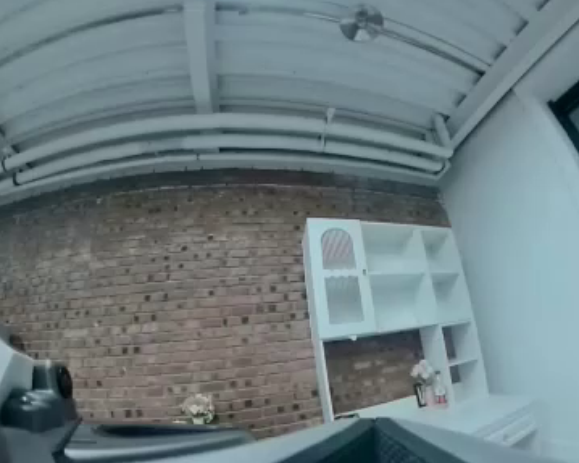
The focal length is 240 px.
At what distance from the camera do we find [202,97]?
1660 mm

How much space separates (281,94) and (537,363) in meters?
2.593

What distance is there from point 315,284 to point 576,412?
66.88 inches

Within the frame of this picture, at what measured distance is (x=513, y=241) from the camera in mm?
1174

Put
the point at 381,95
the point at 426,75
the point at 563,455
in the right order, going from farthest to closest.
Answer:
the point at 381,95 → the point at 426,75 → the point at 563,455

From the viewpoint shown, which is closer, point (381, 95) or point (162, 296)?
point (162, 296)

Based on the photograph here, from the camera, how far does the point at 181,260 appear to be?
62.67 inches

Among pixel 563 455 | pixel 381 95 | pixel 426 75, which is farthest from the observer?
pixel 381 95

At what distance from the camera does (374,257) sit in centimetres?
159.7

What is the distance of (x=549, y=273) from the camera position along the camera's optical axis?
0.873 meters

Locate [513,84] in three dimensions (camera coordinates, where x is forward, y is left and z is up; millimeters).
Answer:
(1224, -1469, 1216)

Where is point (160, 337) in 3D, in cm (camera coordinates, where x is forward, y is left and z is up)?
(135.8, 79.0, -56.9)

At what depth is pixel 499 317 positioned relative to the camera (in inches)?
46.75

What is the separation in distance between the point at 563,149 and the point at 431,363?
159.5 cm

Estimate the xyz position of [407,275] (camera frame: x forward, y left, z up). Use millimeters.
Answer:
(1330, -699, -246)

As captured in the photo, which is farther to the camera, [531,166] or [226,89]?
[226,89]

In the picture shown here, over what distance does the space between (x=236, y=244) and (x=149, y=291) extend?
2.009 ft

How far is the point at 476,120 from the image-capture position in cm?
155.4

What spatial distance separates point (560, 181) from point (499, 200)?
483 millimetres

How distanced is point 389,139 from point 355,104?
48.1 cm

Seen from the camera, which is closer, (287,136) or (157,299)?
(157,299)

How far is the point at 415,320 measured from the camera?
1.364 meters

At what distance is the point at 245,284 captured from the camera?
1536mm
